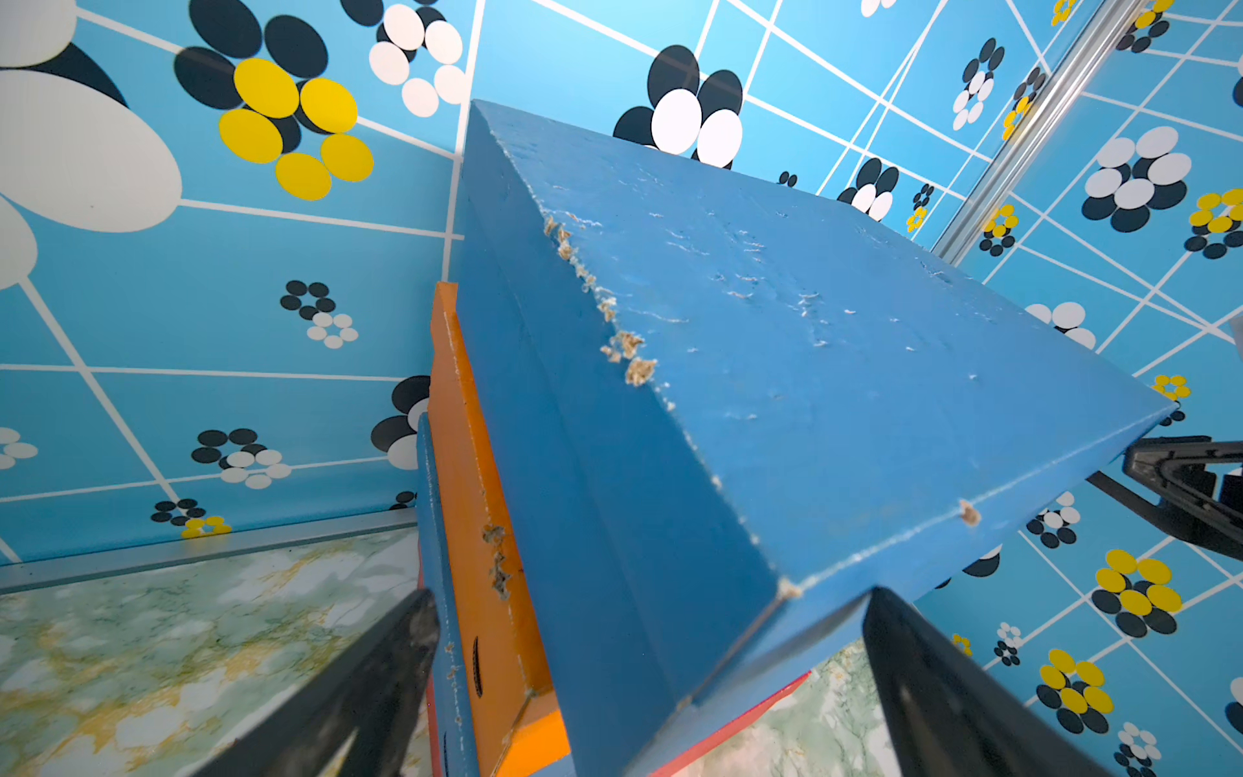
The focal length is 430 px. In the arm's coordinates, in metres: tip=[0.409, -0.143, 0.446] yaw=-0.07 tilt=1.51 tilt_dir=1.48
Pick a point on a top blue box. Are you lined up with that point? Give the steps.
Top blue box: pixel (779, 422)
Spot straight below the gripper: (590, 702)
Offset right in the picture ≈ 0.024 m
Offset up in the picture ≈ 0.031 m
Picture right, in the arm's axes = (cos(yaw), sin(yaw)) = (cos(-0.07), sin(-0.07)) = (0.998, -0.070)
Picture up, in the arm's axes = (-sin(yaw), cos(yaw)) = (0.070, 0.998)
Move = offset right × picture right + offset up × picture up = 0.024 × (0.998, -0.070) + 0.031 × (0.070, 0.998) = (0.026, 0.029) m
Target = tip + move = (0.409, -0.143) + (0.026, 0.029) = (0.435, -0.114) m
Distance to move = √(0.026² + 0.029²) = 0.039 m
Lined up (within 0.02 m)? 0.039 ≥ 0.02, so no
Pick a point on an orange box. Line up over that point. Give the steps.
Orange box: pixel (520, 730)
Spot straight below the gripper: (590, 702)
Offset right in the picture ≈ -0.009 m
Offset up in the picture ≈ 0.017 m (as if seen from straight overhead; perspective puts the point's pixel below the landing spot)
Picture right, in the arm's axes = (cos(yaw), sin(yaw)) = (cos(-0.07), sin(-0.07)) = (0.998, -0.070)
Picture up, in the arm's axes = (-sin(yaw), cos(yaw)) = (0.070, 0.998)
Move = offset right × picture right + offset up × picture up = -0.009 × (0.998, -0.070) + 0.017 × (0.070, 0.998) = (-0.008, 0.018) m
Target = tip + move = (0.409, -0.143) + (-0.008, 0.018) = (0.401, -0.125) m
Distance to move = √((-0.008)² + 0.018²) = 0.01970 m
Already lined up (within 0.02 m)? 0.01970 < 0.02, so yes
